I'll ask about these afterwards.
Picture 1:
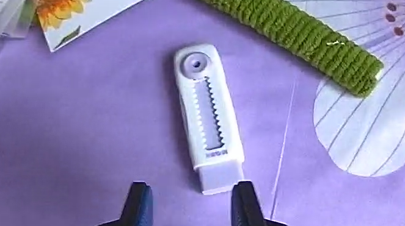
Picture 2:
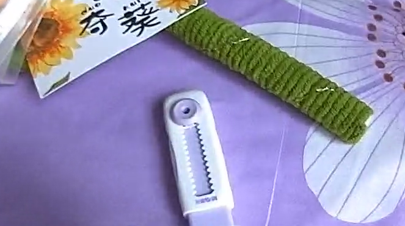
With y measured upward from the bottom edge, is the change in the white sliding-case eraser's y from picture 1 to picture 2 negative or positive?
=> negative
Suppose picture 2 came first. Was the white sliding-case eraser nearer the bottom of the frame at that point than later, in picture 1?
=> yes
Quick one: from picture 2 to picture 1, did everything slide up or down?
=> up
